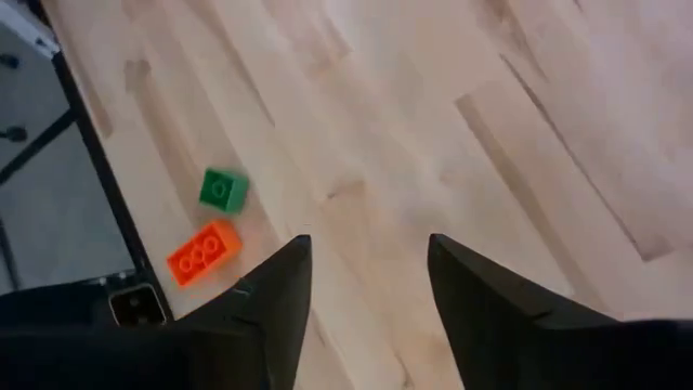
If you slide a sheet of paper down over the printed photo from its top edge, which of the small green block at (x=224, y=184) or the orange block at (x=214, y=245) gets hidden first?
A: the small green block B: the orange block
A
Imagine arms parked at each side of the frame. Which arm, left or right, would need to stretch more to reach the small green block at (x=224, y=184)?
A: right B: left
A
